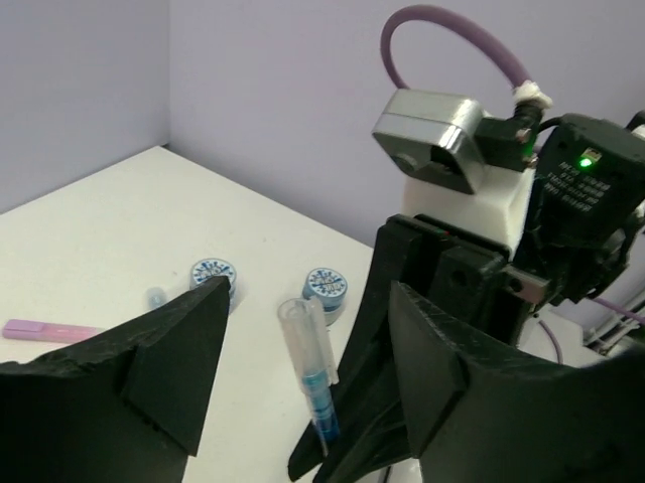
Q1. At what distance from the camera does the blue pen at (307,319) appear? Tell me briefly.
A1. Roughly 13.8 cm.

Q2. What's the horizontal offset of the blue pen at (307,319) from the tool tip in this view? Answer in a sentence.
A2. I'd say 0.1 cm right.

